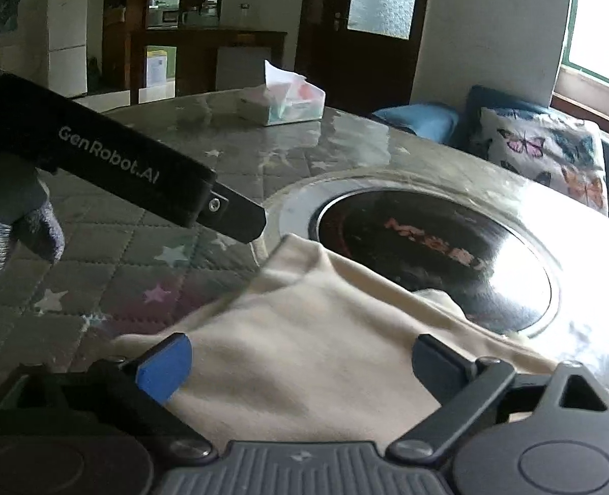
The actual distance between point <456, 254> and point <280, 29> is close to 252.8 centimeters.
Straight-line distance, point <64, 341> to point <278, 164>: 31.3 centimeters.
Point <456, 254> sits 32.1 centimeters from the camera.
Relative to the camera, point <469, 11> sits at a depth of 157.7 centimeters.
In this image, the depth of point <278, 164> is roughly 43.5 centimeters.
